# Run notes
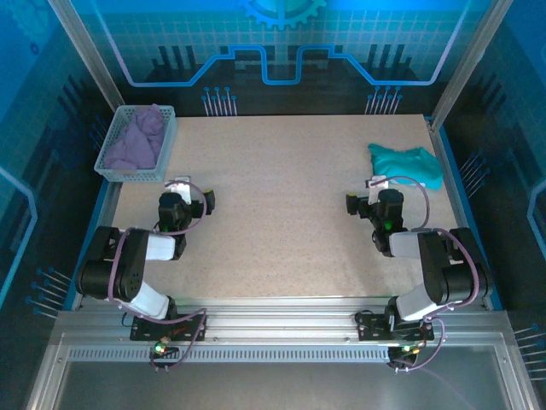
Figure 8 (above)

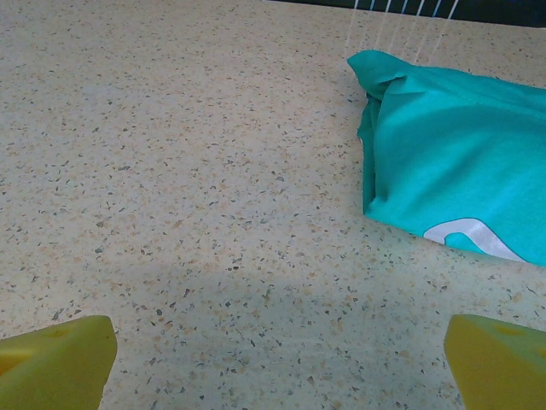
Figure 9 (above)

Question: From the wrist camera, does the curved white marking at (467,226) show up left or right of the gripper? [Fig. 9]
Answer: Relative to the end effector, the curved white marking at (467,226) falls on the right.

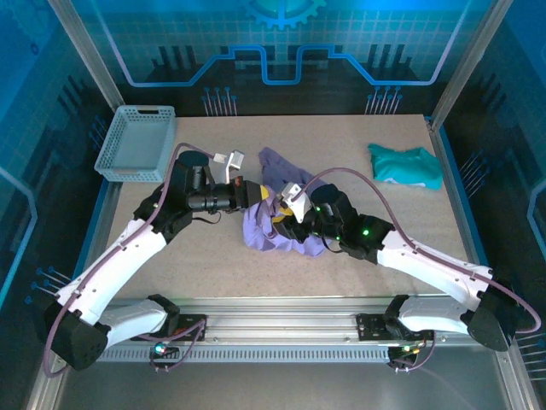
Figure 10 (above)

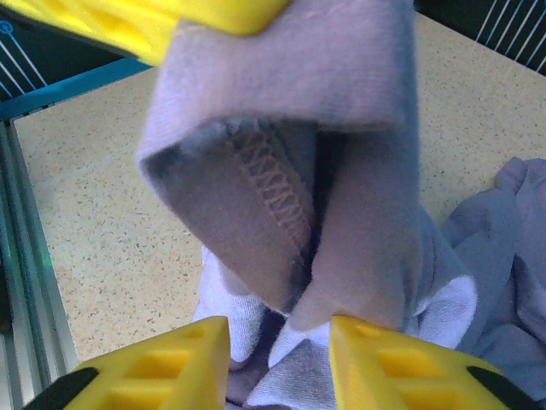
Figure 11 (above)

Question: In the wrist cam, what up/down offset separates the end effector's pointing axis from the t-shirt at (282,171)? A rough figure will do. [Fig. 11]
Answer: To line the gripper up with the t-shirt at (282,171) in its own frame, it must move 51 mm up.

